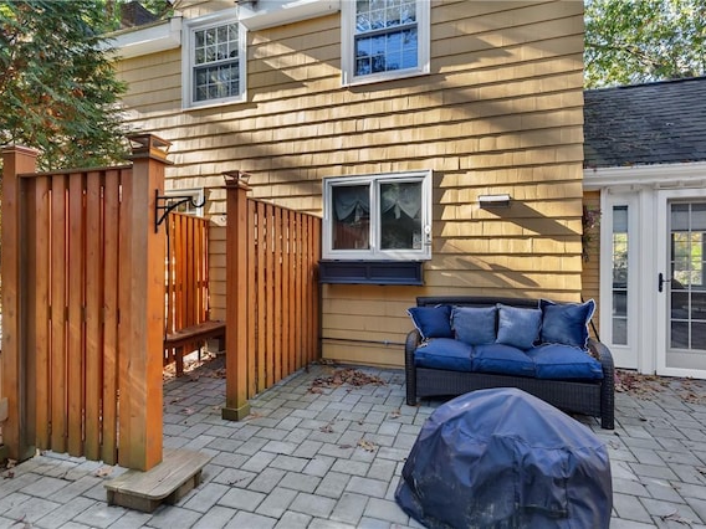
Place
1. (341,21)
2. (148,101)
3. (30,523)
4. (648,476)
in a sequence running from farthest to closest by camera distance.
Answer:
(148,101), (341,21), (648,476), (30,523)

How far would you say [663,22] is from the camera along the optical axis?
9.51 metres

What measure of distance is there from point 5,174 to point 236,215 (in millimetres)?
1495

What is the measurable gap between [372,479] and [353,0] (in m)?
5.25

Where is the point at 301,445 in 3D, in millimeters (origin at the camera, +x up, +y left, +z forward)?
(-1348, 382, 2819)

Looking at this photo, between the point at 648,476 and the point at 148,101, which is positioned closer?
the point at 648,476

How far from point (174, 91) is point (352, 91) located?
2833mm

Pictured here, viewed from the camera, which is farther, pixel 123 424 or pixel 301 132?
pixel 301 132

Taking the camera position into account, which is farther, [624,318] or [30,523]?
[624,318]

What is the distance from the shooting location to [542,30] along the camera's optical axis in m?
4.00

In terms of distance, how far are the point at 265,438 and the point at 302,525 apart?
1056mm

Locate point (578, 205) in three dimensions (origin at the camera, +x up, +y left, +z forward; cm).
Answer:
(63, -239, 393)

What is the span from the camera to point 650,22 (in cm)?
958

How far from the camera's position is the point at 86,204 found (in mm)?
2436

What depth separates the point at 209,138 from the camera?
5.48 m

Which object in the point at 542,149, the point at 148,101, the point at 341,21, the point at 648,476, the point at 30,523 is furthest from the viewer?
the point at 148,101

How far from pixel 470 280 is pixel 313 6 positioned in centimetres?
395

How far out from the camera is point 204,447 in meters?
2.81

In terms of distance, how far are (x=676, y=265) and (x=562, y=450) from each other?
387 centimetres

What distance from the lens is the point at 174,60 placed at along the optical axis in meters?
5.65

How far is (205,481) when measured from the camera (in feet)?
7.75

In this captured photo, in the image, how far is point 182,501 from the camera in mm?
2167

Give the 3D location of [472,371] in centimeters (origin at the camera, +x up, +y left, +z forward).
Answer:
(-97, -108, 337)
